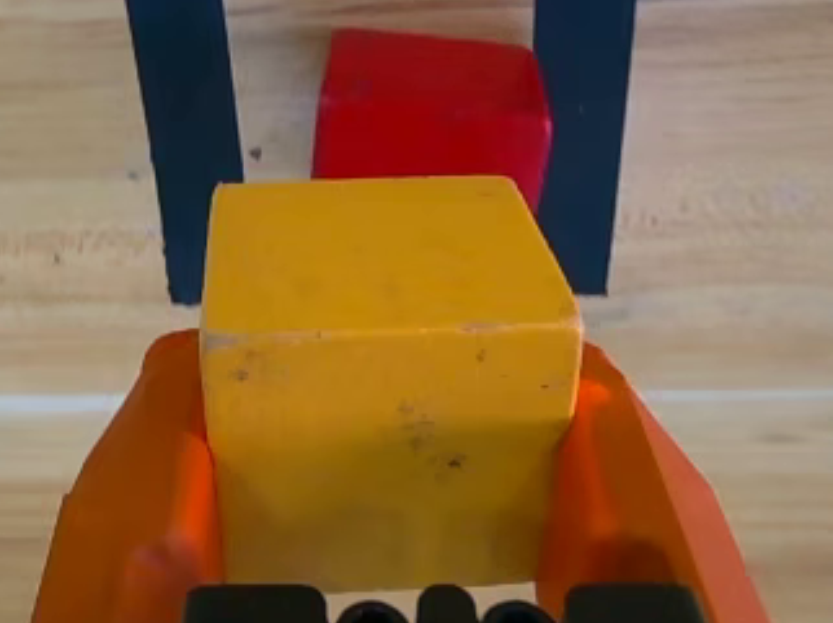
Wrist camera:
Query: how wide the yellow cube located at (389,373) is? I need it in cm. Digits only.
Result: 4
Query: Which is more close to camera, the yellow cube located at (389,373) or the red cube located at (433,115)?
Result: yellow cube
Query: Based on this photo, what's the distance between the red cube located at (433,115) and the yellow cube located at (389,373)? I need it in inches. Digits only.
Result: 3
